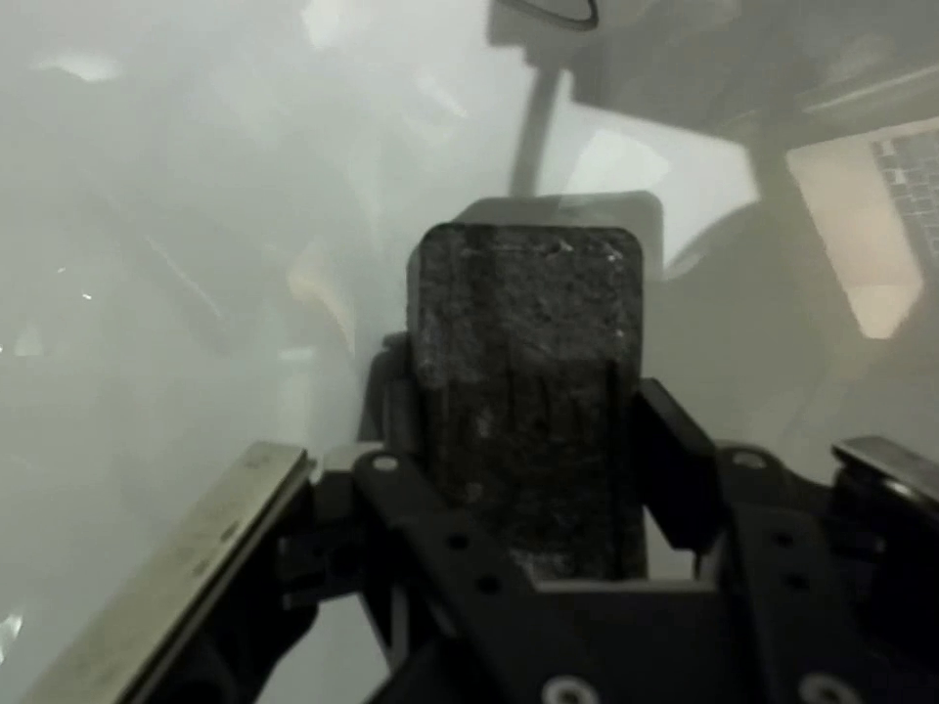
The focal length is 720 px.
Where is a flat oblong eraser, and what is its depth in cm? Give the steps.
Location: (529, 294)
Opposite edges: (415, 379), (637, 387)
Size in the image = sqrt((637 - 415)^2 + (387 - 379)^2) = 222 px
Real size ≈ 5.0 cm
Distance = focal length * real size / size in the image = 720 * 5.0 / 222 = 16.2 cm
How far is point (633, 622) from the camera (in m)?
0.090
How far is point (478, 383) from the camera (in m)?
0.158
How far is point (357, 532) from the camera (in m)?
0.118
